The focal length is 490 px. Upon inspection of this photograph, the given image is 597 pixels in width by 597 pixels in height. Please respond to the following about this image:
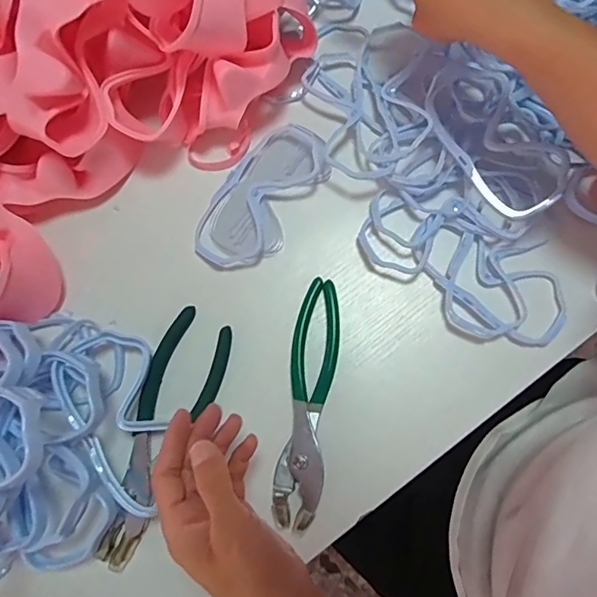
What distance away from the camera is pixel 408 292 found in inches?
17.40

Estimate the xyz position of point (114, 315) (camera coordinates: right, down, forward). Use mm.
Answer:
(-165, 14, 452)

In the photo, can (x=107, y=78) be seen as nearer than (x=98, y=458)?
No

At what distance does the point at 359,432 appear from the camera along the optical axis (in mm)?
441

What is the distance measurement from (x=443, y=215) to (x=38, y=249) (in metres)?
0.358

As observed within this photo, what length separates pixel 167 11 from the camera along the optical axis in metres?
0.394

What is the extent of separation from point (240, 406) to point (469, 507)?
0.234 m

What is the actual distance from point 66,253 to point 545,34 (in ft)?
1.383

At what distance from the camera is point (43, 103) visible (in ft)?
1.301

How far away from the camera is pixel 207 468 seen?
11.76 inches

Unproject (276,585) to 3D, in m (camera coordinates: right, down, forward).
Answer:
(-0.012, 0.163, 0.288)

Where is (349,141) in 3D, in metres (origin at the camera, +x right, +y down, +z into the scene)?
(0.050, -0.154, 0.474)

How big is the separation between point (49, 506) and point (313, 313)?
10.08 inches

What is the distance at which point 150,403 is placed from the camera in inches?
16.31

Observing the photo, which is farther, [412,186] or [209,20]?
[412,186]

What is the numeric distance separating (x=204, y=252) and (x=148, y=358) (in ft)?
0.340

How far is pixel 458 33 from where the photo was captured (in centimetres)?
34.9

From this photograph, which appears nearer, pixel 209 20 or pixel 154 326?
pixel 209 20

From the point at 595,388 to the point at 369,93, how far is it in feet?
1.156

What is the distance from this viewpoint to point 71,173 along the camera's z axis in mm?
455

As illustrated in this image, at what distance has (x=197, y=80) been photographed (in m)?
0.455
